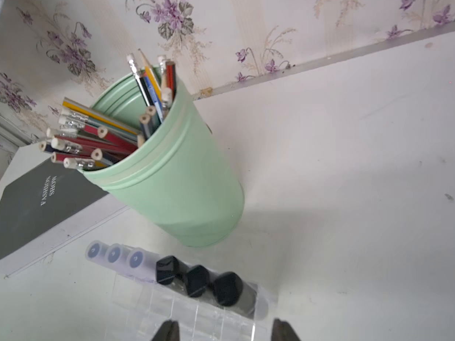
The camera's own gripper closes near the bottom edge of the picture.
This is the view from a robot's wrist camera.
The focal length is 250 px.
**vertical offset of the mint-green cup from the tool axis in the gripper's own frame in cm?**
up by 0.9 centimetres

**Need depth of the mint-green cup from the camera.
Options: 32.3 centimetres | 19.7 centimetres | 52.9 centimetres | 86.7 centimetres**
19.7 centimetres

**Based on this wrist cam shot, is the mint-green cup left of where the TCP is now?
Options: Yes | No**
Yes

